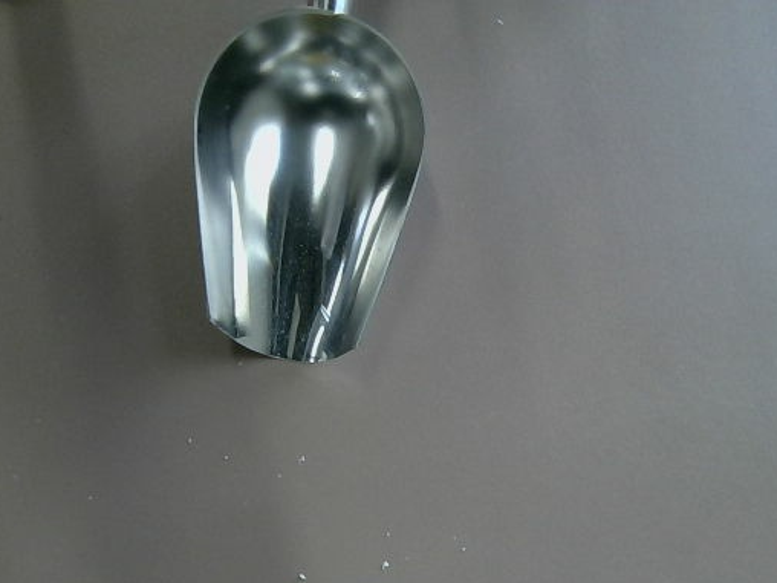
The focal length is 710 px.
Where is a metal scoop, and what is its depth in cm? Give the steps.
Pixel: (308, 184)
Edges: (196, 181), (416, 181)
Apparent size = 416 − 196 = 220 px
Actual size ≈ 9.3 cm
Distance from the camera = focal length × actual size / apparent size = 710 × 9.3 / 220 = 30.0 cm
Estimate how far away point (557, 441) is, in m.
0.34
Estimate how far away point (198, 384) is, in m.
0.33
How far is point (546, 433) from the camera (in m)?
0.34
